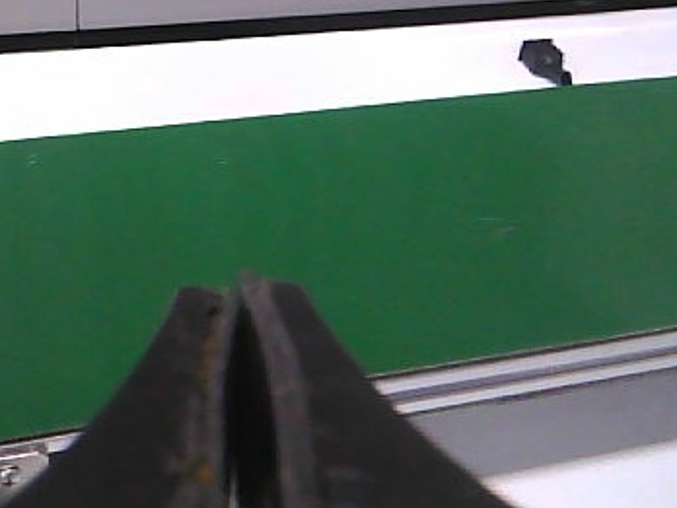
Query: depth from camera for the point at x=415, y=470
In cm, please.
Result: 7.6 cm.
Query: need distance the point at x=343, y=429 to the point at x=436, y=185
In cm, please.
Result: 34.6 cm.
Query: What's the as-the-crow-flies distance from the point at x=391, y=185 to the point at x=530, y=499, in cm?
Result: 13.3 cm.
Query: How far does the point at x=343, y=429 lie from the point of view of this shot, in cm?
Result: 8.1 cm.
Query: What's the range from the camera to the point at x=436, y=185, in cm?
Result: 42.2 cm.
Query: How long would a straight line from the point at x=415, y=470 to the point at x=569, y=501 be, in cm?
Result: 34.0 cm.
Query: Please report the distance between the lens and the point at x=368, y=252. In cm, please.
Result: 38.5 cm.
